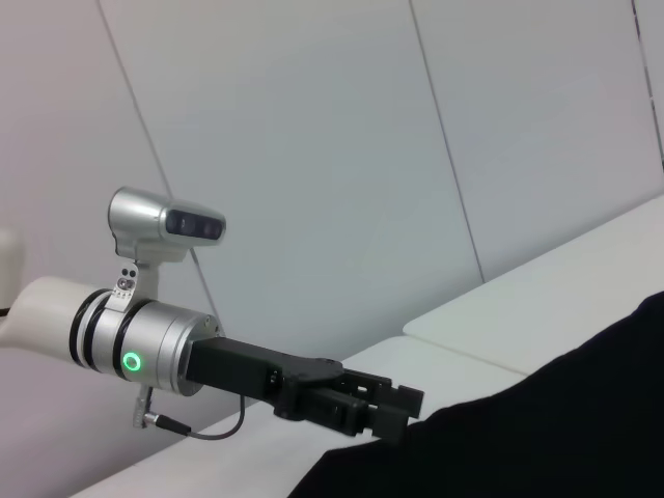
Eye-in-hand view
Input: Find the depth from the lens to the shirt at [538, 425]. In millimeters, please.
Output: 524
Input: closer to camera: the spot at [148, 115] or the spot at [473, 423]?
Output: spot at [473, 423]
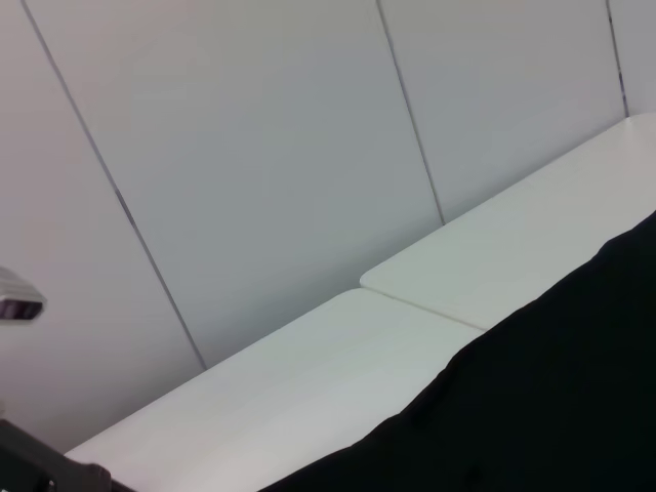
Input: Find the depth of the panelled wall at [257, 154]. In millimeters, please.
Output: 781
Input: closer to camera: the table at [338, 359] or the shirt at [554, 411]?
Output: shirt
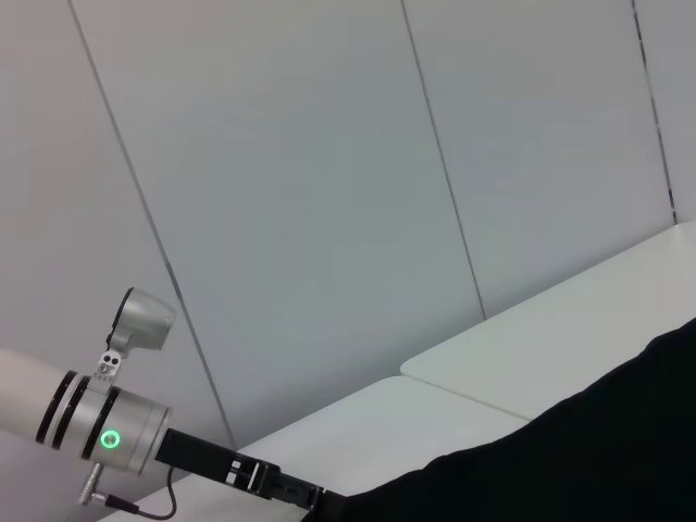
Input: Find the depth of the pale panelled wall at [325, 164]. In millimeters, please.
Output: 839
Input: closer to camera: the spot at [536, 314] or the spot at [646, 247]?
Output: spot at [536, 314]
